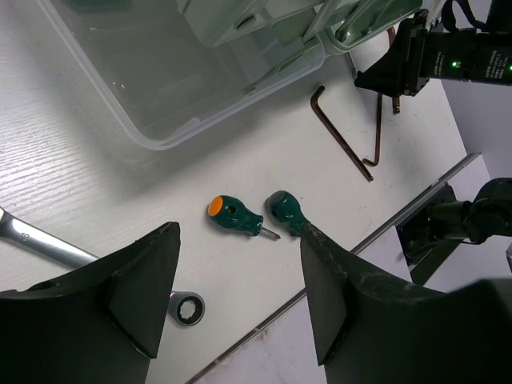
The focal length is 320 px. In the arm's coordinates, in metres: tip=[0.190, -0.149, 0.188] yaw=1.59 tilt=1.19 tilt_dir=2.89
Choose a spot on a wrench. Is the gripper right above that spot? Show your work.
Wrench: at (17, 232)
Where the gripper would land: (142, 246)
Offset right in the image ~ -0.098 m
Offset up in the image ~ 0.007 m
Image right, in the arm's axes = (cos(yaw), sin(yaw)) = (cos(1.59), sin(1.59)) = (-0.019, 1.000)
Image up, in the arm's axes = (-sin(yaw), cos(yaw)) = (-1.000, -0.019)
Move = offset right * image right + offset up * image up = -0.098 * (-0.019, 1.000) + 0.007 * (-1.000, -0.019) = (-0.005, -0.098) m
Goal = tip + move = (0.190, -0.149) + (-0.005, -0.098) = (0.185, -0.247) m
Length of the move = sqrt((-0.005)**2 + (-0.098)**2) = 0.098 m
Lined up (within 0.02 m)? 0.098 >= 0.02, so no
